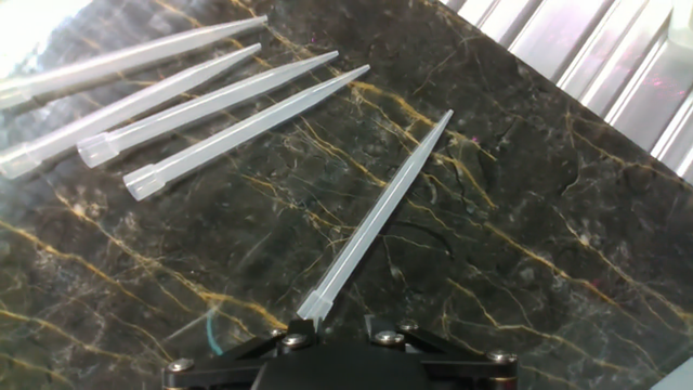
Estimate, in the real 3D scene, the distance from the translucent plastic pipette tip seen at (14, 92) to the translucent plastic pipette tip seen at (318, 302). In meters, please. ~0.200 m
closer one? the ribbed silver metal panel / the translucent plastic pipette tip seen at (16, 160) the translucent plastic pipette tip
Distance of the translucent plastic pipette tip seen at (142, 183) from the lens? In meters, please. ~0.268 m
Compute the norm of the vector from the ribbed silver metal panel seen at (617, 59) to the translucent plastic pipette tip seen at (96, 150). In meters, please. ~0.319 m
